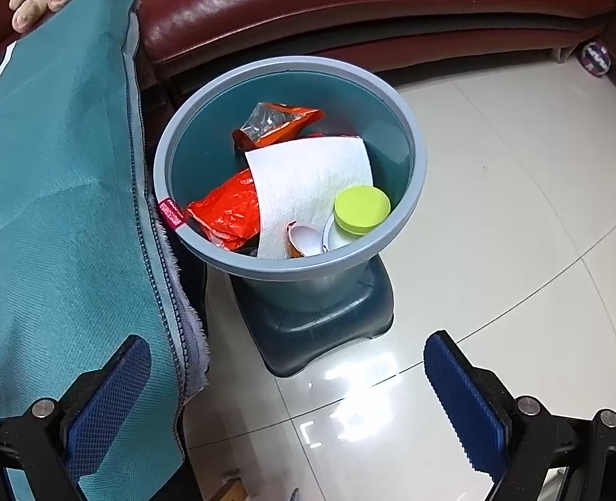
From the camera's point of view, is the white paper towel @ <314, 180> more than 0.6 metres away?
no
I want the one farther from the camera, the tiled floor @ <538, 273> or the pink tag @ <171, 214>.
the tiled floor
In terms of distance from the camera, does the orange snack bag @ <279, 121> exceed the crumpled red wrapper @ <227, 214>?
yes
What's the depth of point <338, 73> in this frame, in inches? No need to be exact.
roughly 12 inches
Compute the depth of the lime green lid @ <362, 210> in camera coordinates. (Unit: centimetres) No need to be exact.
roughly 32 centimetres
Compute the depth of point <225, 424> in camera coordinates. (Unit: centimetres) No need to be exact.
roughly 57 centimetres
